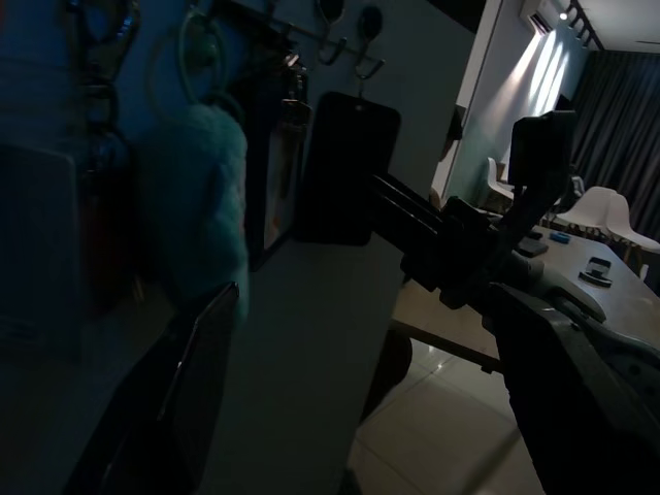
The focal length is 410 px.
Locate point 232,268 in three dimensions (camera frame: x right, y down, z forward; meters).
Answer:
(-0.033, 0.006, 0.139)

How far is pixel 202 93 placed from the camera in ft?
0.586

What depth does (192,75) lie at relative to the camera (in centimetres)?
17.2

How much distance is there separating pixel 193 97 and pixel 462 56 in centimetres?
29.1

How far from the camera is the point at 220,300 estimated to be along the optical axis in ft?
0.304

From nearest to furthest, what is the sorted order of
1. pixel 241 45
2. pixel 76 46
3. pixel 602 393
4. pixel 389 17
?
pixel 602 393, pixel 76 46, pixel 241 45, pixel 389 17

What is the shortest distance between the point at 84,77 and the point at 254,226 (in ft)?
0.319

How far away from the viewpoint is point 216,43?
0.180 metres

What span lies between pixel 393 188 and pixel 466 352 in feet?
1.120

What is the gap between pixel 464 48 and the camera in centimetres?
37.3

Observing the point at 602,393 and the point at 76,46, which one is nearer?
the point at 602,393

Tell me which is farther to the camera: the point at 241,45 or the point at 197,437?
the point at 241,45

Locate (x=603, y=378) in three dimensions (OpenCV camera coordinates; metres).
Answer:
(0.045, 0.021, 0.068)

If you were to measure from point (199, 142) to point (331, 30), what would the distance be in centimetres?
14.7

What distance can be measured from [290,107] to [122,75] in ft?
0.269

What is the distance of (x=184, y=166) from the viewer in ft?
0.455

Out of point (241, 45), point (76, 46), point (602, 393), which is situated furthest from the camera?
point (241, 45)

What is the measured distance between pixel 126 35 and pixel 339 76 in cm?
14.6

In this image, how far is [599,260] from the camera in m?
1.097

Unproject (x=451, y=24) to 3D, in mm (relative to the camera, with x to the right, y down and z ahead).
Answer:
(99, -186, 339)

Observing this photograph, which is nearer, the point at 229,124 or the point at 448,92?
the point at 229,124

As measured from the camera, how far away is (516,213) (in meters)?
0.250

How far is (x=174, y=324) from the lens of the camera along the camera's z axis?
0.080 meters
